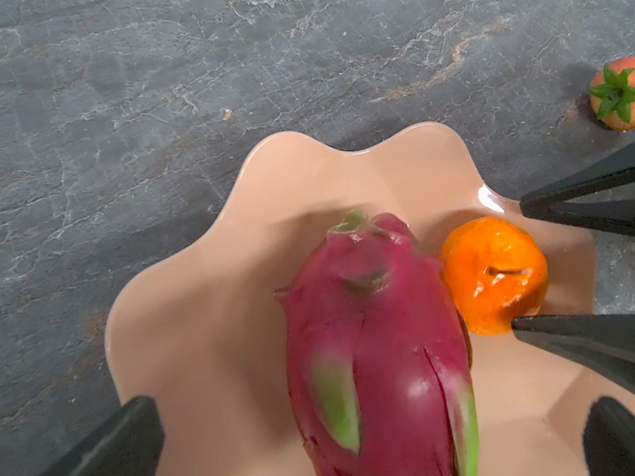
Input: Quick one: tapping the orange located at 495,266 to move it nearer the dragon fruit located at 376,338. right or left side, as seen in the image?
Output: right
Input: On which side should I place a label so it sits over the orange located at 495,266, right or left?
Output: right
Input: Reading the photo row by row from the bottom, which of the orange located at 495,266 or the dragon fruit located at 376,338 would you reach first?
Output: the dragon fruit
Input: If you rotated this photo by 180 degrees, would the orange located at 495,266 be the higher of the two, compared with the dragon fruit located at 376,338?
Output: no
